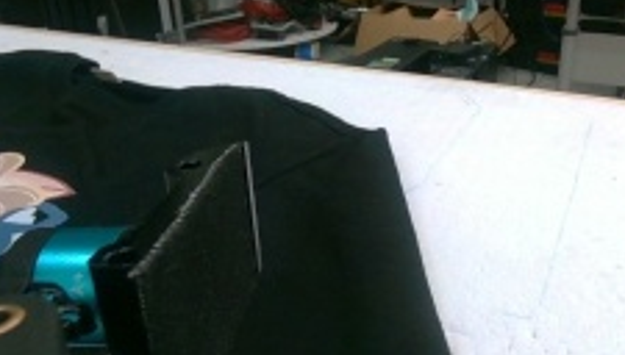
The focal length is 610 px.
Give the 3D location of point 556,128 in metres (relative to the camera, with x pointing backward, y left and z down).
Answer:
(-0.354, -0.151, -0.030)

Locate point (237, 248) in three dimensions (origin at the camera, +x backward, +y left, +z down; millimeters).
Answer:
(-106, 12, 12)

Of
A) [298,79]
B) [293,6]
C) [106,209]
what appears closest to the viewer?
[106,209]

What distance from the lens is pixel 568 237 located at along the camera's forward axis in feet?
0.798

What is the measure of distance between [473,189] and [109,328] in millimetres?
238

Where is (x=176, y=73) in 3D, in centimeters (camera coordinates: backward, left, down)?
(-49.2, 10.3, -8.1)

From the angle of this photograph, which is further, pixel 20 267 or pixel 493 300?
pixel 493 300

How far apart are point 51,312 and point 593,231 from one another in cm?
23.3

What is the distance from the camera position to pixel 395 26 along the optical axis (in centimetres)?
254.4

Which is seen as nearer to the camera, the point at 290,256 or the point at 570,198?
the point at 290,256

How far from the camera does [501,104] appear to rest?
39.6 cm

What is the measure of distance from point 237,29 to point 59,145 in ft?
8.877

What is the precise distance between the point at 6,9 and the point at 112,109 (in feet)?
3.478

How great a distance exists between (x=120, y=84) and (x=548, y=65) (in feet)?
8.182

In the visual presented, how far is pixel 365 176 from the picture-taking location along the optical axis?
25.9 cm

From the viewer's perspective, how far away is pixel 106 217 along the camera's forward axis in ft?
0.870

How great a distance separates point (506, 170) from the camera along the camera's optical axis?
306 millimetres

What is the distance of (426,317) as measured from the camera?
178 mm

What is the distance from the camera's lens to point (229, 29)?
292.7 cm

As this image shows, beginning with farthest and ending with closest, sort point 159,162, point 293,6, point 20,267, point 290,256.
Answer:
point 293,6
point 159,162
point 290,256
point 20,267

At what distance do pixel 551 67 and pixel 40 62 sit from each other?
8.093 ft

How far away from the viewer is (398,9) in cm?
273.2
